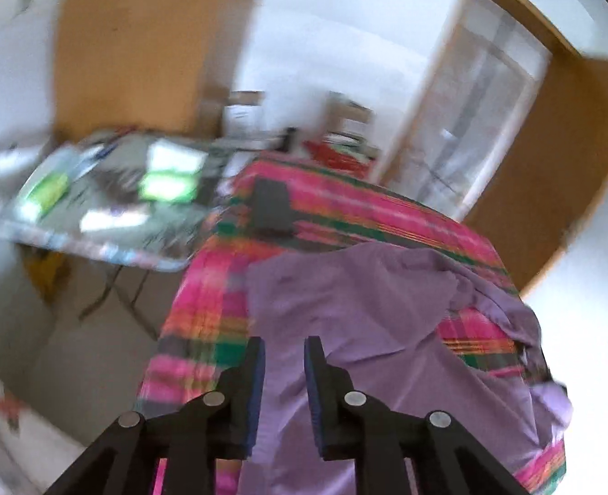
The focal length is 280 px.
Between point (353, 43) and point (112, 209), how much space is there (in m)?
1.384

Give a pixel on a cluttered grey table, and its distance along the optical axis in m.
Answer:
(115, 197), 0.589 m

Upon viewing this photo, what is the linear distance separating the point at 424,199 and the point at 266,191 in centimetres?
188.6

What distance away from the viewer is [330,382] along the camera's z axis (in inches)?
3.38

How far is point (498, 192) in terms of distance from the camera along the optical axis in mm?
1614

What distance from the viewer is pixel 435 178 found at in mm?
1945

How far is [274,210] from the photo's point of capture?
0.486 meters

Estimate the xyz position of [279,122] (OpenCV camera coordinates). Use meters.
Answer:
(-0.135, -0.734, 1.516)

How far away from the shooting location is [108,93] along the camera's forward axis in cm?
85.3

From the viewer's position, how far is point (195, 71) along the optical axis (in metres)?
0.838

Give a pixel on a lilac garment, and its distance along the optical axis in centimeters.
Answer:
[334,316], 35.2 centimeters

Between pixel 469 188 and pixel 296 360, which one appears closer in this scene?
pixel 296 360

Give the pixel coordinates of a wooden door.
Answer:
[562, 170]

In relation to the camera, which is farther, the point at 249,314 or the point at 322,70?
the point at 322,70

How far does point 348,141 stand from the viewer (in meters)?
1.373

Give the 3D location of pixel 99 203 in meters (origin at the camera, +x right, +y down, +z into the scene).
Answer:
(-0.506, -0.121, 0.557)

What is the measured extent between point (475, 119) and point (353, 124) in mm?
1041

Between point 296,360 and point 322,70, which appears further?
point 322,70

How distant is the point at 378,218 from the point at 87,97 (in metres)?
1.328

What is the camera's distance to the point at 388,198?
720 millimetres
